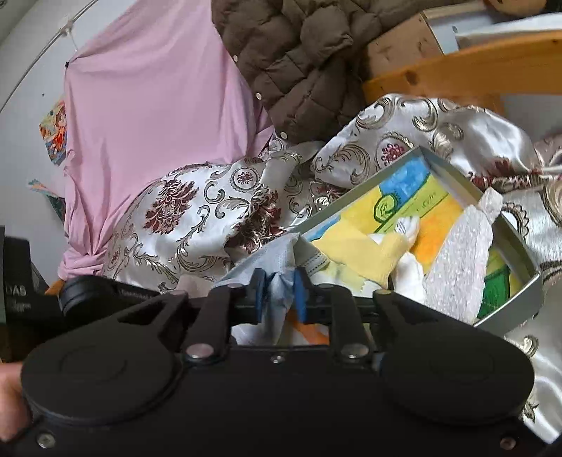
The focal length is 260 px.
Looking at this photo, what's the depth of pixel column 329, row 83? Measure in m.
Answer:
Estimated at 0.494 meters.
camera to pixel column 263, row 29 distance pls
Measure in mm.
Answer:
Somewhere near 518 millimeters.
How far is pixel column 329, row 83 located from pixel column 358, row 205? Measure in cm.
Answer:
I'd say 31.0 centimeters.
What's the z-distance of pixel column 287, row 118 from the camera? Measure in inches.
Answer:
24.7 inches from the camera.
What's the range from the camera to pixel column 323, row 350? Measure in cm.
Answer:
Somewhere near 6.0 centimeters.
